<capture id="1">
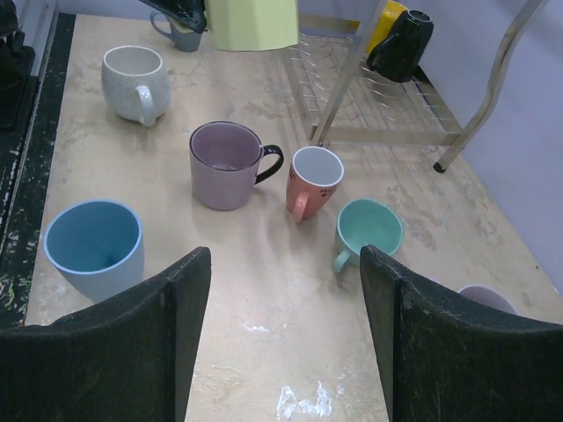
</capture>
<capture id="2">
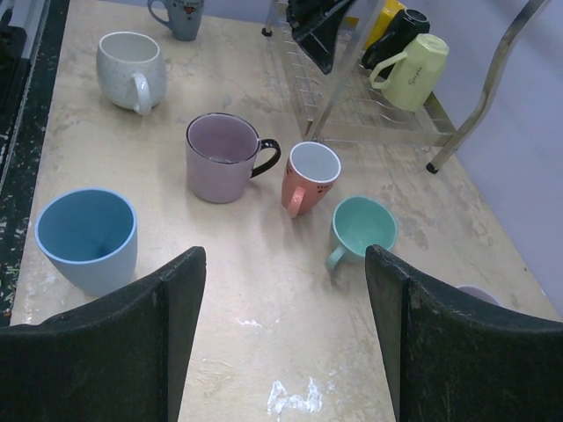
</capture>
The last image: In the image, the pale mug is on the left.
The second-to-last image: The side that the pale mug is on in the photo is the left.
